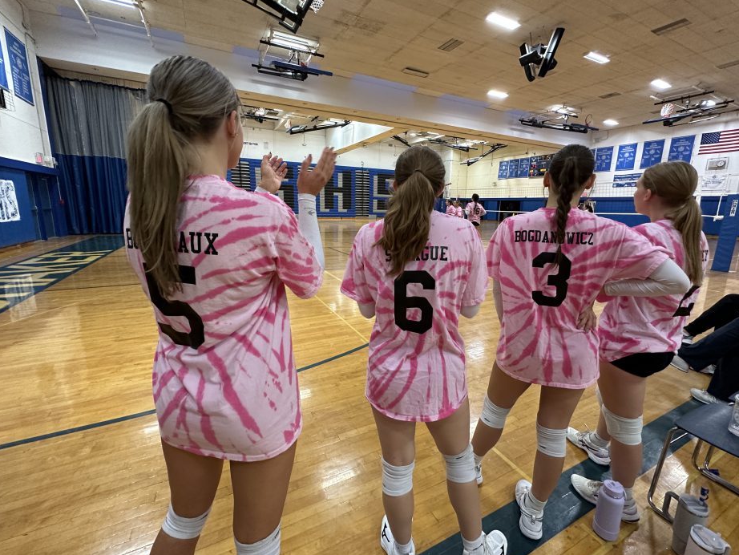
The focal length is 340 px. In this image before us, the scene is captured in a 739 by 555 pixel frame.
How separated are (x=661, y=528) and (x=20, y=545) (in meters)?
2.90

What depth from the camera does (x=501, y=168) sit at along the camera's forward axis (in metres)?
21.3

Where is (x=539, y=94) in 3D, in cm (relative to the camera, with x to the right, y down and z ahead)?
(566, -611, 1084)

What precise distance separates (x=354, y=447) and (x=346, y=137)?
16.4m

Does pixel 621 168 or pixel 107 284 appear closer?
pixel 107 284

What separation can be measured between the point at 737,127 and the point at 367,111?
14313 mm

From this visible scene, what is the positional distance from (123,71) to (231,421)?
1058cm

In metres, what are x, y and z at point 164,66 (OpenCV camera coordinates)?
(-0.48, -0.50, 0.80)

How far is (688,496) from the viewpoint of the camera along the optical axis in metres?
1.46

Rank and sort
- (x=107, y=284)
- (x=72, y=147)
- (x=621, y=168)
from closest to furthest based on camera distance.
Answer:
(x=107, y=284) < (x=72, y=147) < (x=621, y=168)

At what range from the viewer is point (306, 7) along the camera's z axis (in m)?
5.06

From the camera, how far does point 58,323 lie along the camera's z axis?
3963 millimetres

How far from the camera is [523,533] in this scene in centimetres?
156

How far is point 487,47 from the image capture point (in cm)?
777

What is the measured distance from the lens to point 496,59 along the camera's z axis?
27.4ft

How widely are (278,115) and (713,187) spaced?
18628 mm

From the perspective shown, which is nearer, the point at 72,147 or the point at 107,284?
the point at 107,284

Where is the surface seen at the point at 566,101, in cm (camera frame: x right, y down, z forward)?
(702, -627, 1156)

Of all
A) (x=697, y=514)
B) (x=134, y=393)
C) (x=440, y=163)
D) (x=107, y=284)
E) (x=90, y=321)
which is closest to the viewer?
(x=440, y=163)

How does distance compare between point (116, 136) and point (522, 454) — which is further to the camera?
point (116, 136)

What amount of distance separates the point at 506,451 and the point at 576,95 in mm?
12813

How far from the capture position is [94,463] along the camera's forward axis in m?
2.02

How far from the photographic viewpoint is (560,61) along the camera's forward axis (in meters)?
8.26
